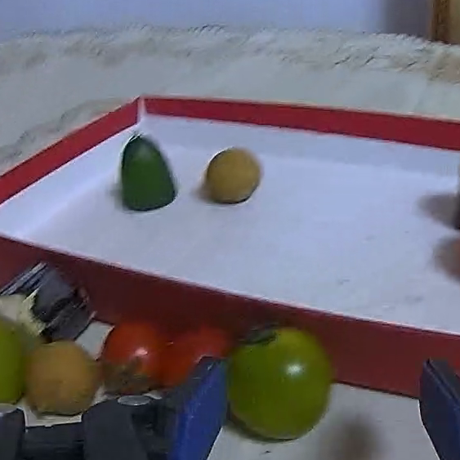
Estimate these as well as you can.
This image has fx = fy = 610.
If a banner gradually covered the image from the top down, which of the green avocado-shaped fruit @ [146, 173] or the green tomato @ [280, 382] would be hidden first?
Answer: The green avocado-shaped fruit.
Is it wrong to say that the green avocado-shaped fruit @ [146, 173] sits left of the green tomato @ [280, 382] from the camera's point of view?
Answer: No.
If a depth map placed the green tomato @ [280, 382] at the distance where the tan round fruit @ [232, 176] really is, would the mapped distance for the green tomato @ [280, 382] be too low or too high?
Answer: Too high.
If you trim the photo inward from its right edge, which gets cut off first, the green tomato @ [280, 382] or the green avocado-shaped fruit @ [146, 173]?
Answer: The green tomato.
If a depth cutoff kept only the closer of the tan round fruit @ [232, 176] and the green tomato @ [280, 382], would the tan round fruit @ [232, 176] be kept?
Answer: No.
